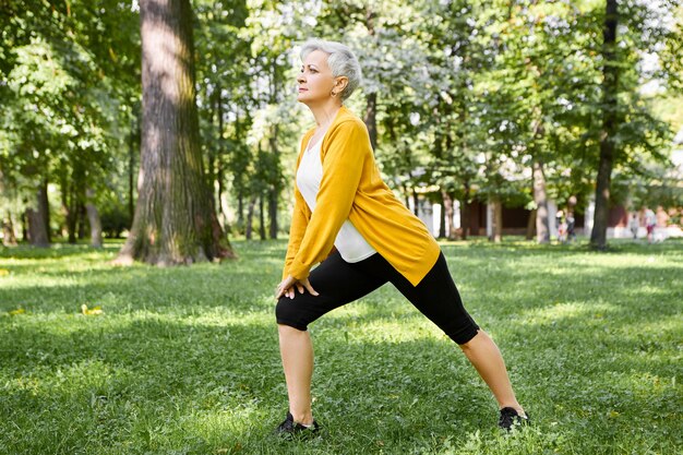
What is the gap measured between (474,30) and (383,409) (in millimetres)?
31044

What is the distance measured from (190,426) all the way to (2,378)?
2.02 metres

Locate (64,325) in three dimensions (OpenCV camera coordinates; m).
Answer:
(-3.00, 1.06, 6.95)

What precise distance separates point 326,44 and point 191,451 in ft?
7.67

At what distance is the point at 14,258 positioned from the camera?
17906 millimetres

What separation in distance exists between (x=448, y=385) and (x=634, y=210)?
1566 inches

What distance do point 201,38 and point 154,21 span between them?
6358mm

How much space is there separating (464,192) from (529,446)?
33.8 metres

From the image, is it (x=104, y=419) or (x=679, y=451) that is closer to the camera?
(x=679, y=451)

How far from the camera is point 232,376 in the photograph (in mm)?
4996

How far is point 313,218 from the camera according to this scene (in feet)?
11.1

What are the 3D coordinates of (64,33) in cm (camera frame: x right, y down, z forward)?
(-726, -509, 1683)

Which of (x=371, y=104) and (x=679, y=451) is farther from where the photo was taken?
(x=371, y=104)

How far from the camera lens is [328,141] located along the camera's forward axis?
11.2 feet

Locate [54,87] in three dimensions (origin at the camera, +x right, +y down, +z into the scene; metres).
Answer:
(-6.70, -3.25, 14.95)

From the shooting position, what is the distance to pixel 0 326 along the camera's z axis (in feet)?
22.7

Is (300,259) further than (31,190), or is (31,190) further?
(31,190)

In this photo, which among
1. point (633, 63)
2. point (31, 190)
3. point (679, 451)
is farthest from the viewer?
point (31, 190)

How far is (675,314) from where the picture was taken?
7.85 meters

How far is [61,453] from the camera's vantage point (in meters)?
3.44

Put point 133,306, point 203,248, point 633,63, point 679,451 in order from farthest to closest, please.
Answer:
1. point 633,63
2. point 203,248
3. point 133,306
4. point 679,451

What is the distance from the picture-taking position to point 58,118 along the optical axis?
648 inches

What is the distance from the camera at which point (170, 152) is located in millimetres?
14180
